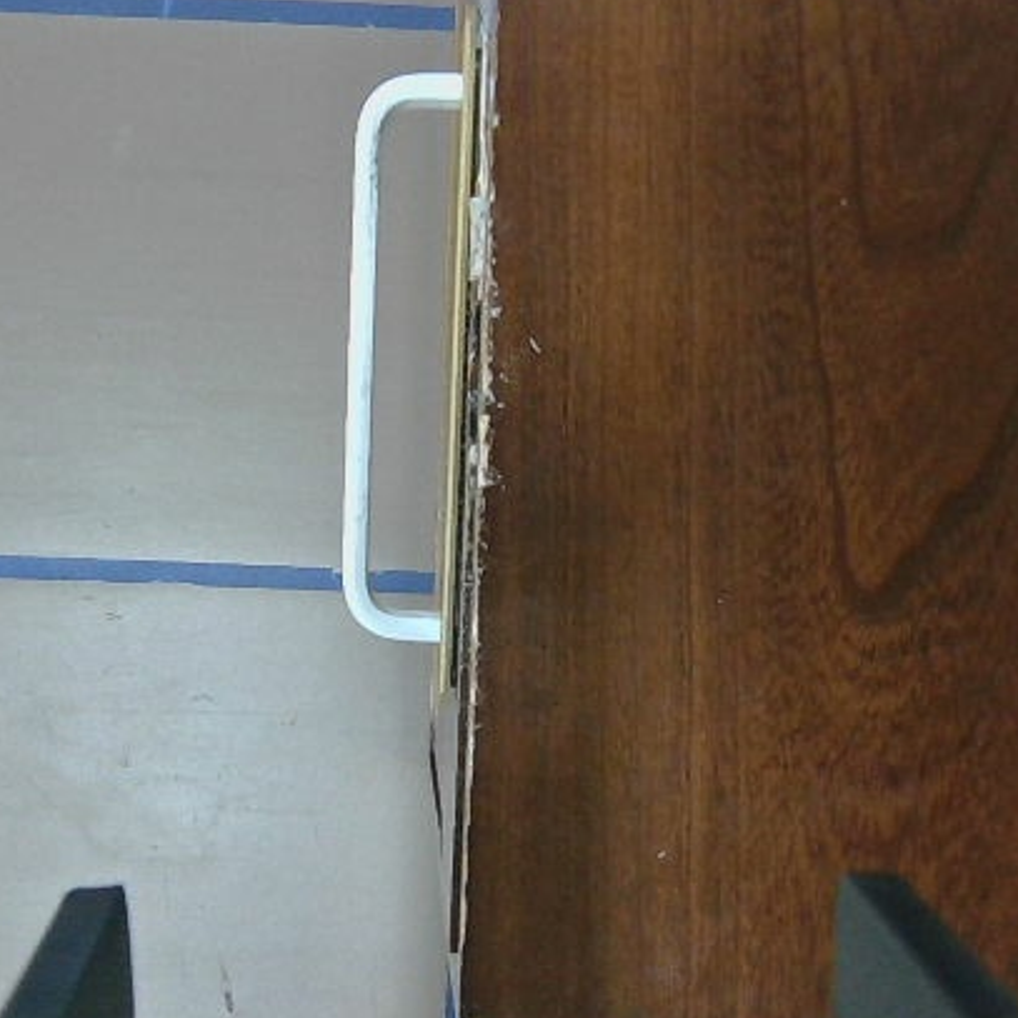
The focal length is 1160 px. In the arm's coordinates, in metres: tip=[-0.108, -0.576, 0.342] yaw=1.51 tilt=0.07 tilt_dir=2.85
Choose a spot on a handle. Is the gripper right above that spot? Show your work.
Handle: pixel (418, 91)
Going straight down, the gripper lands at: (407, 588)
Gap right in the picture ≈ 0.003 m
Gap up in the picture ≈ 0.165 m
Picture right, in the arm's axes = (cos(yaw), sin(yaw)) = (cos(1.51), sin(1.51)) = (0.061, 0.998)
Picture up, in the arm's axes = (-sin(yaw), cos(yaw)) = (-0.998, 0.061)
Move = gap right × picture right + gap up × picture up = 0.003 × (0.061, 0.998) + 0.165 × (-0.998, 0.061) = (-0.164, 0.013) m
Target = tip + move = (-0.108, -0.576) + (-0.164, 0.013) = (-0.272, -0.563) m
Length of the move = √((-0.164)² + 0.013²) = 0.165 m
Lined up (within 0.02 m)? 0.165 ≥ 0.02, so no
